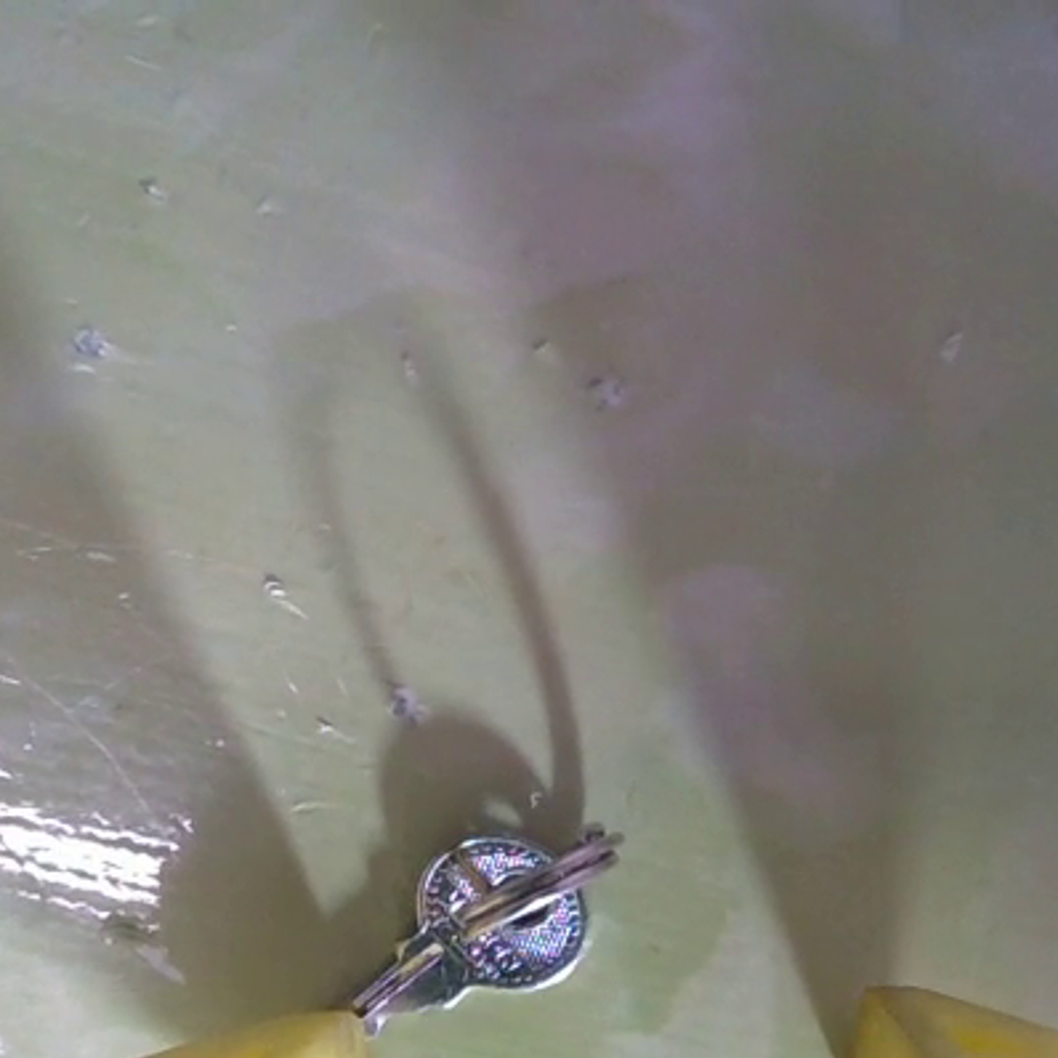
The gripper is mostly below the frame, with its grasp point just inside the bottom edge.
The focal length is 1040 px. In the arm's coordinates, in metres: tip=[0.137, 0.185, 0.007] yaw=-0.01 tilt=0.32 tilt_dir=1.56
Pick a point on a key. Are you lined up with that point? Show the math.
Key: at (498, 915)
Spot straight below the gripper: (603, 1040)
Offset right in the image ≈ -0.009 m
Offset up in the image ≈ 0.012 m
Image right, in the arm's axes = (cos(yaw), sin(yaw)) = (cos(-0.01), sin(-0.01)) = (1.000, -0.010)
Image up, in the arm's axes = (-sin(yaw), cos(yaw)) = (0.010, 1.000)
Move = offset right × image right + offset up × image up = -0.009 × (1.000, -0.010) + 0.012 × (0.010, 1.000) = (-0.009, 0.012) m
Target = tip + move = (0.137, 0.185) + (-0.009, 0.012) = (0.128, 0.197) m
Distance to move = √((-0.009)² + 0.012²) = 0.015 m
Lined up (within 0.02 m)? 0.015 < 0.02, so yes
